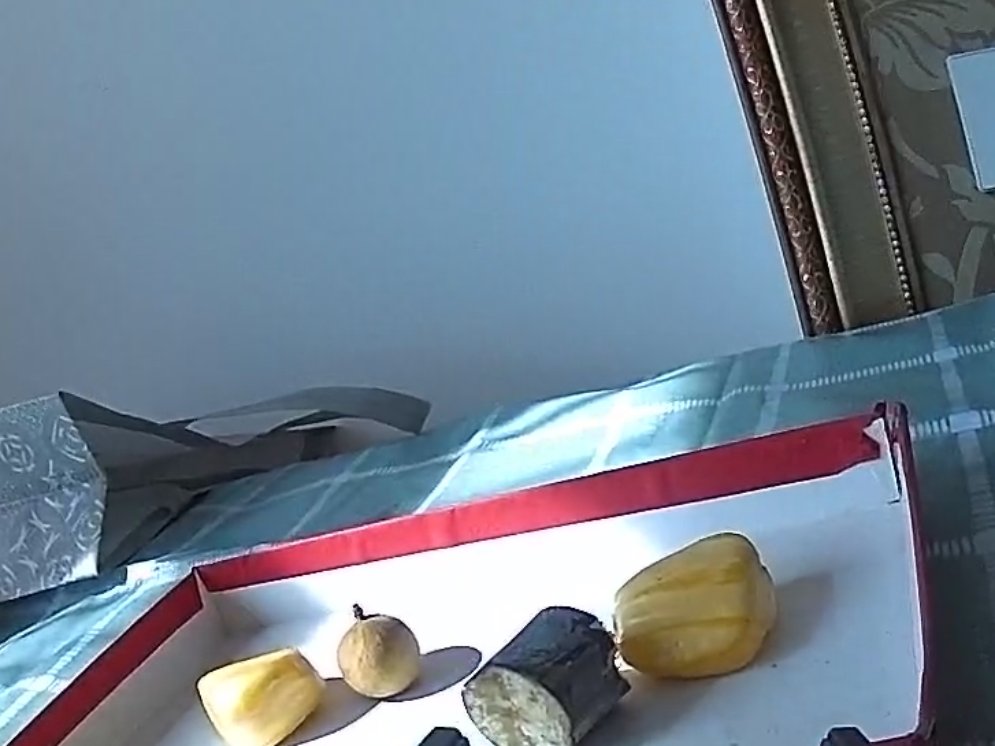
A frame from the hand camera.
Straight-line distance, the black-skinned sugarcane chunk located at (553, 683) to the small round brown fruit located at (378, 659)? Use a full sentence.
Going straight from the black-skinned sugarcane chunk located at (553, 683) to the small round brown fruit located at (378, 659) covers 9.0 cm.

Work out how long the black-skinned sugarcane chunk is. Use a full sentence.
Tip to tip, the black-skinned sugarcane chunk measures about 4.7 cm.

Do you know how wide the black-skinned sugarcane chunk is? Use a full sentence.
Width-wise, the black-skinned sugarcane chunk comes in at 3.2 cm.

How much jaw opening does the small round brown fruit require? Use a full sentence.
To fit around the small round brown fruit, the fingers should spread 2.9 cm.

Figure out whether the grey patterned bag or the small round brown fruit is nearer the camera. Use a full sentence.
Weighing the small round brown fruit against the grey patterned bag for camera distance, the nearer is the small round brown fruit.

